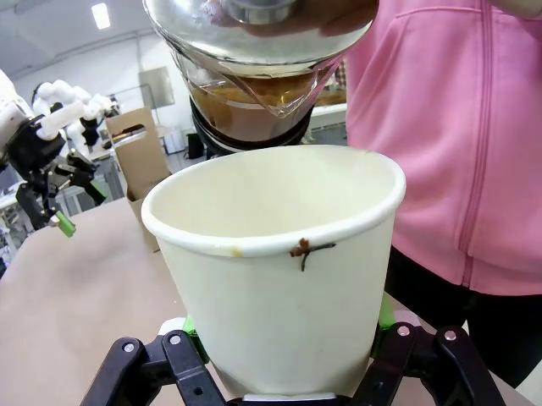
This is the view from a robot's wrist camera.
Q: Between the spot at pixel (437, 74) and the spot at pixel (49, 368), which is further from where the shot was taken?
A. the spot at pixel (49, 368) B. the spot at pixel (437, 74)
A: A. the spot at pixel (49, 368)
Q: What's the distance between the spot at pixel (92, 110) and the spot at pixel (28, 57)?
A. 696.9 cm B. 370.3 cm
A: B. 370.3 cm
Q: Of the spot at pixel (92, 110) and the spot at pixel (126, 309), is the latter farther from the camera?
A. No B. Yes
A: A. No
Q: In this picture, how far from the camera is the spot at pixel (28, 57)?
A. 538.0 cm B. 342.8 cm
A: B. 342.8 cm
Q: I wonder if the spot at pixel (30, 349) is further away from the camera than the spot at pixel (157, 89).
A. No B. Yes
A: A. No
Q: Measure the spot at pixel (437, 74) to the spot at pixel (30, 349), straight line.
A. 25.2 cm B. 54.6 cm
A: B. 54.6 cm
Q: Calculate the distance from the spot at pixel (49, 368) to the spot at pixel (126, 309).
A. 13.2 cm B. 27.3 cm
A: A. 13.2 cm
